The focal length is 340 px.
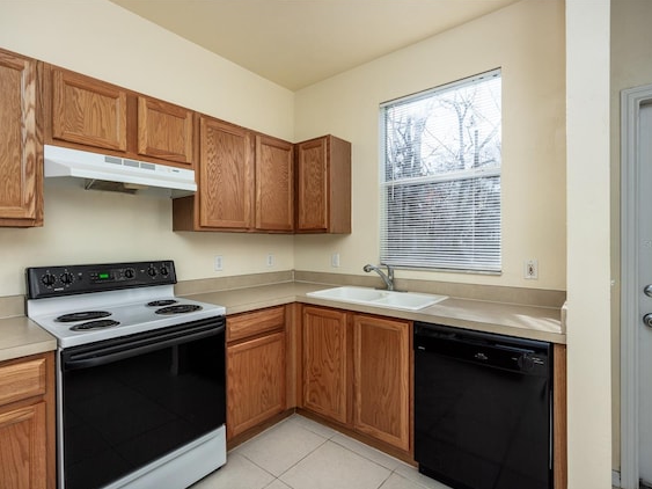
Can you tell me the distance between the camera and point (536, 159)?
2.08 meters

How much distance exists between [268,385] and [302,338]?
0.39m

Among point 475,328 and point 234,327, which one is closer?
point 475,328

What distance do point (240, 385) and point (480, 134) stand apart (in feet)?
7.41

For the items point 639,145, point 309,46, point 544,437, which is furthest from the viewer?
point 309,46

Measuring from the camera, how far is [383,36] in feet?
8.06

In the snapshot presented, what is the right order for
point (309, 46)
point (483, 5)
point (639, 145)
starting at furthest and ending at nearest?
point (309, 46) → point (483, 5) → point (639, 145)

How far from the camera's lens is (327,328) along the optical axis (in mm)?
2323

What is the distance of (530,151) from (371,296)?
1.43 metres

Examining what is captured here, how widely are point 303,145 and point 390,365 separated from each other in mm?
1840

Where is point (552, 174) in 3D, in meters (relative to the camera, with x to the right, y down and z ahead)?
(1.31, -0.41, 2.02)

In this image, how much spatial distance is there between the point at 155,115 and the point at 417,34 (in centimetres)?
186

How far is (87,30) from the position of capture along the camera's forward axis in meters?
1.97

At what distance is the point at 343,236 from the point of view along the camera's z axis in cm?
295

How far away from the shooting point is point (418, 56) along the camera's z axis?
8.34 ft

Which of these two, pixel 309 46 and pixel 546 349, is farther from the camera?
pixel 309 46

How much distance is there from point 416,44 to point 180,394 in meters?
2.79

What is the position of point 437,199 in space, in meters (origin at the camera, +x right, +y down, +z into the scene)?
(0.80, -0.32, 2.50)

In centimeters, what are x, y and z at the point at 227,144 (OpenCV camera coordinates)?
(-70, -71, 239)

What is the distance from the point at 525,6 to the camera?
83.0 inches

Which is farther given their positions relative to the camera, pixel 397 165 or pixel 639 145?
pixel 397 165

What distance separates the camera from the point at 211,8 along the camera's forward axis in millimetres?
2130

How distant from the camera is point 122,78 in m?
2.13
